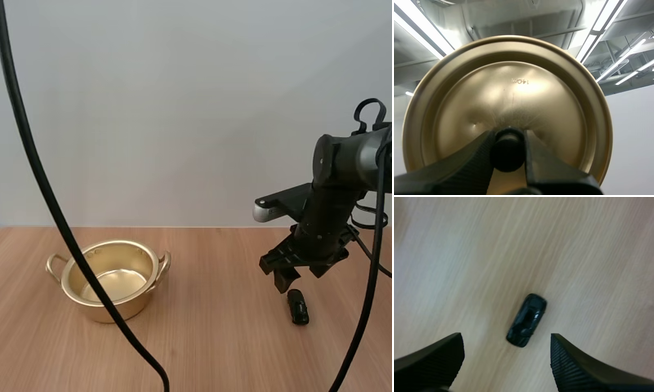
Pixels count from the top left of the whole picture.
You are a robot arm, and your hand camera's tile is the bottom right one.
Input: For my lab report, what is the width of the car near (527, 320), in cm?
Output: 2.7 centimetres
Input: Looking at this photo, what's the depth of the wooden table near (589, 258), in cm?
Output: 19.9 centimetres
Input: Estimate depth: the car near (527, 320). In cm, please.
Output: 18.3 centimetres
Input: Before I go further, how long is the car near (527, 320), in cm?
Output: 6.7 centimetres
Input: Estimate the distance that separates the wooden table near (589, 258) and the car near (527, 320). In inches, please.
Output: 4.4 inches
